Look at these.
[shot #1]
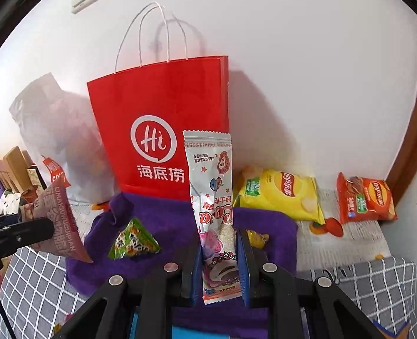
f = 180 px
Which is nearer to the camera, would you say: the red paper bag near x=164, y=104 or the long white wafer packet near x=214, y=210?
the long white wafer packet
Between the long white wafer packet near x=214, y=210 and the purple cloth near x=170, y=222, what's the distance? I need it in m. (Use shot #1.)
0.247 meters
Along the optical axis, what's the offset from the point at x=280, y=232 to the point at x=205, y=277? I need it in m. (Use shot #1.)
-0.163 meters
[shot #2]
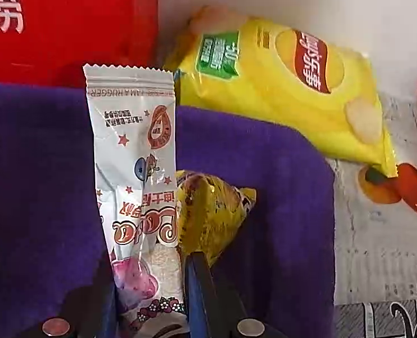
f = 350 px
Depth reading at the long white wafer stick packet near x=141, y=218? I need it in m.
0.097 meters
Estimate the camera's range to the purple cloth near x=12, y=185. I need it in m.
0.188 meters
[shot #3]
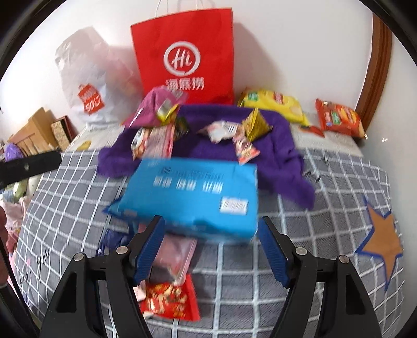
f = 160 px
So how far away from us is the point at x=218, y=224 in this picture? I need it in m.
0.147 meters
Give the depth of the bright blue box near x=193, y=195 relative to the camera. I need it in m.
0.163 meters
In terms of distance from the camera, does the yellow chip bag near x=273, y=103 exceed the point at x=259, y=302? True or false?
true
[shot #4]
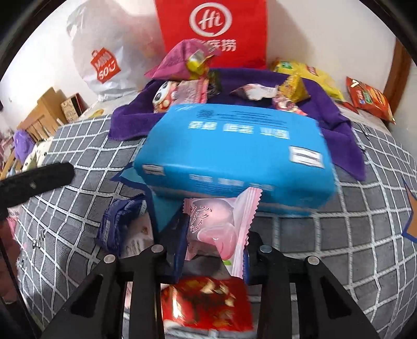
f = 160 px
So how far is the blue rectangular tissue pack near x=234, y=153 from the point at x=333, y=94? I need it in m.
0.352 meters
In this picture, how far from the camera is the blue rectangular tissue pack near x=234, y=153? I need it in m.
0.106 meters
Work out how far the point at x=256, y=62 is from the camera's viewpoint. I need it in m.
0.262 meters
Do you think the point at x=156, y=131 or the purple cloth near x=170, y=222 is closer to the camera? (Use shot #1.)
the point at x=156, y=131
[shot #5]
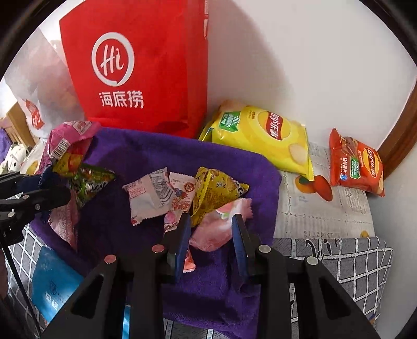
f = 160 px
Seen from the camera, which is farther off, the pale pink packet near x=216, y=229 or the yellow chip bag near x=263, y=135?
the yellow chip bag
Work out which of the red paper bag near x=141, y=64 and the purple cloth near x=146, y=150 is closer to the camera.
the red paper bag
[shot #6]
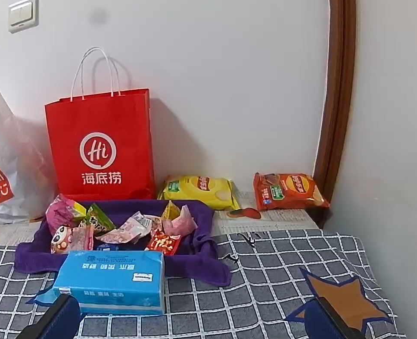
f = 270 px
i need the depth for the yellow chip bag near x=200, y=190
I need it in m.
0.624 meters
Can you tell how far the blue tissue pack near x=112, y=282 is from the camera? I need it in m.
0.308 meters
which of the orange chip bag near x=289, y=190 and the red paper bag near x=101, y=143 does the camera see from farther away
the orange chip bag
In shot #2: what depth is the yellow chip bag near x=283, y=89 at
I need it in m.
0.227 meters
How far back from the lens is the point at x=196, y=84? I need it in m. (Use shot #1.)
0.205 meters
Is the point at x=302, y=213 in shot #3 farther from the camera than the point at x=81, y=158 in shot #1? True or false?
false
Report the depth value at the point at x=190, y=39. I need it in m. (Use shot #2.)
0.235 meters
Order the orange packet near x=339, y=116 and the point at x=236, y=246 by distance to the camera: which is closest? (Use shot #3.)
the point at x=236, y=246
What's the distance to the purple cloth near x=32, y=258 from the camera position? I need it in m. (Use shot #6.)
0.366 meters
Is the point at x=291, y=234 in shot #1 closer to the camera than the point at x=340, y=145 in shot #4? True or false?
false
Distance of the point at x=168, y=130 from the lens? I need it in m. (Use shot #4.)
0.125 meters
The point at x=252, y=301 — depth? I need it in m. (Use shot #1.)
0.059 meters
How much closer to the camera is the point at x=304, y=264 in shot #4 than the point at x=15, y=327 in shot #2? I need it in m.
0.077 meters
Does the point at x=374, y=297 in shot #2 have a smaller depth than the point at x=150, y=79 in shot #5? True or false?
false
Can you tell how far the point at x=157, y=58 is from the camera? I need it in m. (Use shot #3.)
0.274 meters
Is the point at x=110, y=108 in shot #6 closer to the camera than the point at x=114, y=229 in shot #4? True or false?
false
